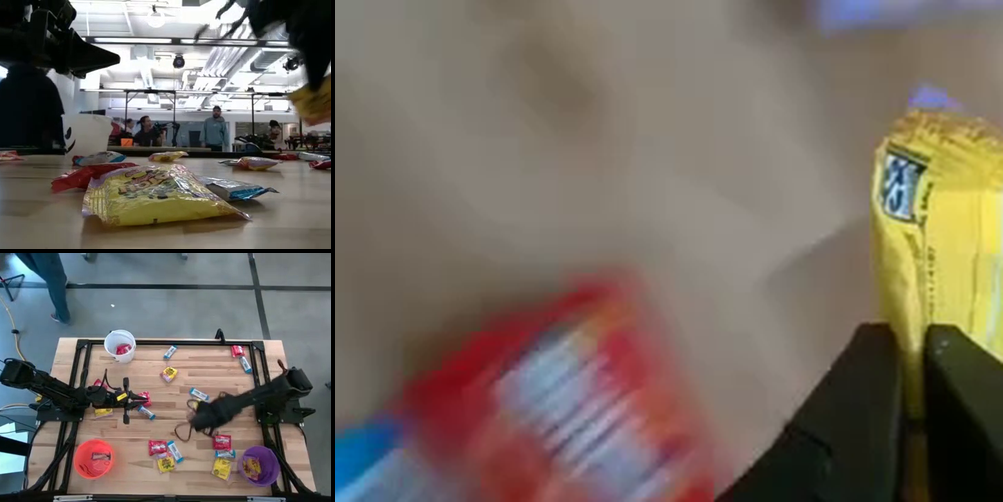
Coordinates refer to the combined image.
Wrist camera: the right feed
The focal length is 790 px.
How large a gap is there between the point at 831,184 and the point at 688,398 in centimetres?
7.5

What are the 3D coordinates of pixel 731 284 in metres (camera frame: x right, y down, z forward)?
(0.018, 0.009, 0.225)

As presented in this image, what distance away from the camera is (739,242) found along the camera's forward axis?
221 millimetres

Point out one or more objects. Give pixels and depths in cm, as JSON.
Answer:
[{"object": "yellow packet", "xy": [972, 262], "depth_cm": 10.2}]

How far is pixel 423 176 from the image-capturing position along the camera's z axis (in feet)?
0.69

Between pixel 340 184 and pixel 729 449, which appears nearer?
pixel 340 184

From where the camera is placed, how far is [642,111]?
20.8 centimetres

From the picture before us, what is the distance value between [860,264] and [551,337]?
0.285ft

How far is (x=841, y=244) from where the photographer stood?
0.731 feet

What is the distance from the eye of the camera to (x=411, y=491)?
22.9 centimetres

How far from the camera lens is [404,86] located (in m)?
0.20

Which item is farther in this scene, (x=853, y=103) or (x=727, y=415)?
(x=727, y=415)

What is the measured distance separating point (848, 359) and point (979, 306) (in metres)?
0.03

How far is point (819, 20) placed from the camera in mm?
201

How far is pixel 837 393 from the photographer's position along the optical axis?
8.1 centimetres

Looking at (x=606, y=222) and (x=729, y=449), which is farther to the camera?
(x=729, y=449)

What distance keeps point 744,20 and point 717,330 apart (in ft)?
0.28

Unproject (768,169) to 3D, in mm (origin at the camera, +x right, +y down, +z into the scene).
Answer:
(27, -22, 214)
